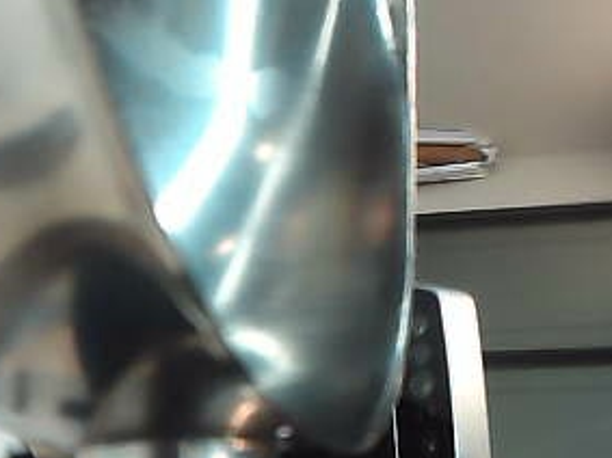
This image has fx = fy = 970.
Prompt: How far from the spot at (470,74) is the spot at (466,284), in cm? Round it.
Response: 99 cm

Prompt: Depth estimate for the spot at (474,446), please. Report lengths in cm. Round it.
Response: 31 cm

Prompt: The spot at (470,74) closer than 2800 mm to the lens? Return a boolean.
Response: false

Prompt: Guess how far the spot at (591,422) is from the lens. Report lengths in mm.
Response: 3790 mm

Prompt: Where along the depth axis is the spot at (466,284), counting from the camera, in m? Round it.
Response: 4.52 m

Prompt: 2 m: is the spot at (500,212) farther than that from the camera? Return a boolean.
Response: true

